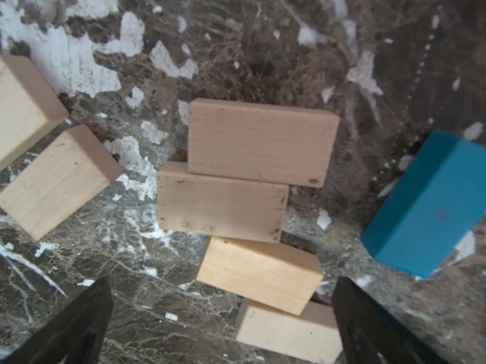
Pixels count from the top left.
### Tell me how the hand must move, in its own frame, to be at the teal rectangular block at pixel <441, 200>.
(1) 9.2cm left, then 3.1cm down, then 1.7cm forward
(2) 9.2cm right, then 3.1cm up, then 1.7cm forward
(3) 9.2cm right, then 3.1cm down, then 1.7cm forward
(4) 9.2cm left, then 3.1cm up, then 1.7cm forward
(2) 9.2cm right, then 3.1cm up, then 1.7cm forward

